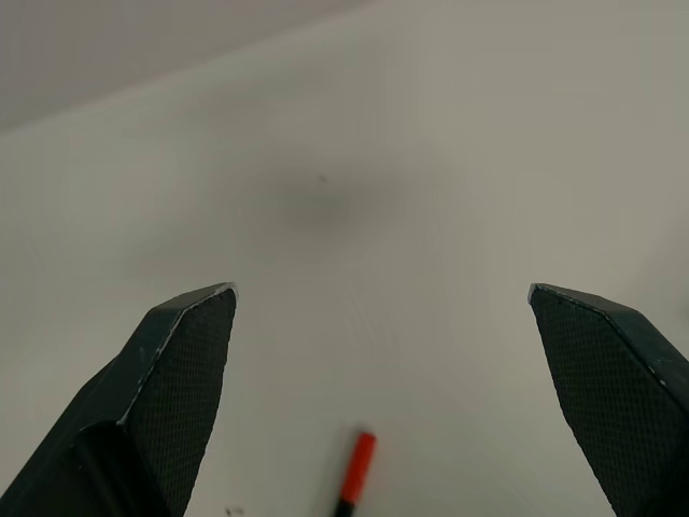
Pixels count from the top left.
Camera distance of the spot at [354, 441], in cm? 22.4 cm
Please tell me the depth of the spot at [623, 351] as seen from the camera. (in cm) 6.9 cm
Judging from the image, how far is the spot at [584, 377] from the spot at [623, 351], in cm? 1.5 cm
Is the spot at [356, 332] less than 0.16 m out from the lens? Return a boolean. False
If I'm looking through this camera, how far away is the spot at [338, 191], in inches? 10.4 in
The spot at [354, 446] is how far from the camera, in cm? 22.4 cm
